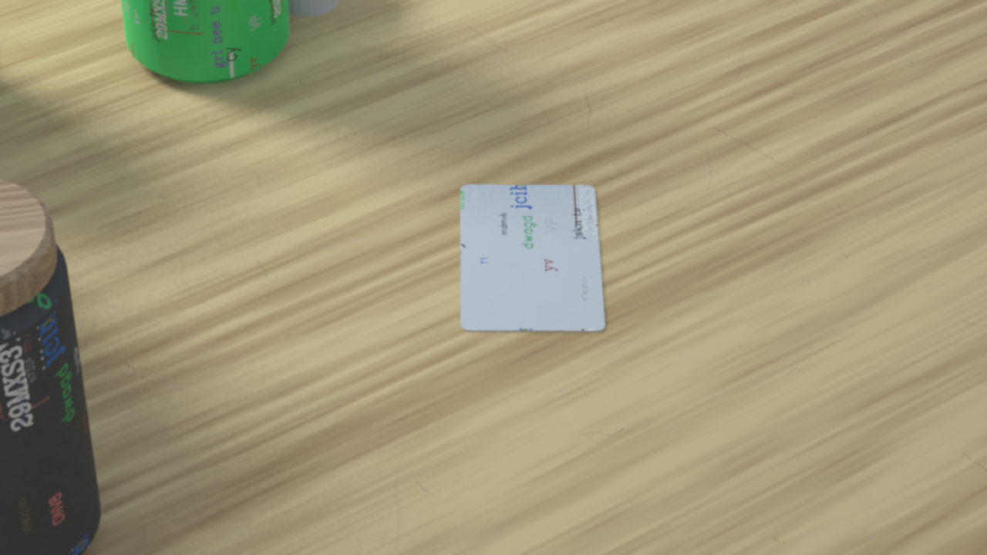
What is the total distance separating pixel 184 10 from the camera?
0.942m

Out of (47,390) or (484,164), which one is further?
(484,164)

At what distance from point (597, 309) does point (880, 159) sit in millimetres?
152

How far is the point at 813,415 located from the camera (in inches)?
32.69

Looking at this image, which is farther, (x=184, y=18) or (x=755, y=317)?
(x=184, y=18)

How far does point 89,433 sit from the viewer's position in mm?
753

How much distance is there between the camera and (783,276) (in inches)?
34.93

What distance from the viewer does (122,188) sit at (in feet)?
3.020

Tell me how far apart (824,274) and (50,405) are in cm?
31.9

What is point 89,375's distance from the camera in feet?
2.755

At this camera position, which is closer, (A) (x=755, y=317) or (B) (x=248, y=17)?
(A) (x=755, y=317)

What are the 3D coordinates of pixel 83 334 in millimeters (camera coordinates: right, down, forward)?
(-152, 21, 856)

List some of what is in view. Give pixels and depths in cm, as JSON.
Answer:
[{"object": "card", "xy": [530, 259], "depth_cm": 89.1}]

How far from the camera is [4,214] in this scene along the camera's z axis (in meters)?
0.699

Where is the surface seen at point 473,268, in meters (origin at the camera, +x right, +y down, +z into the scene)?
(-0.008, -0.003, 0.886)

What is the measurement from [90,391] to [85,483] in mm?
84

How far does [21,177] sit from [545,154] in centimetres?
21.1

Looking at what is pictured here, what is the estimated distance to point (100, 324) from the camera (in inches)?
33.87
